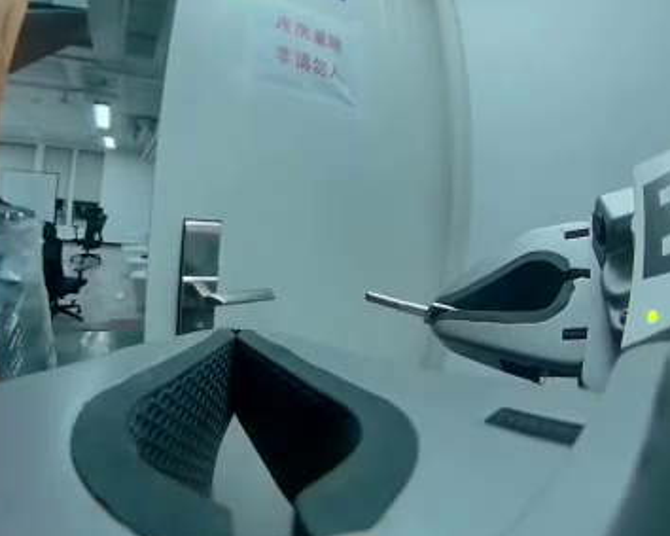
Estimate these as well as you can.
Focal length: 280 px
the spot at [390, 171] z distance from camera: 729mm
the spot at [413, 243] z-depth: 829mm
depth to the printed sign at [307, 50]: 522mm
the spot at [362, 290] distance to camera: 735mm
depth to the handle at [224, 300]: 487mm
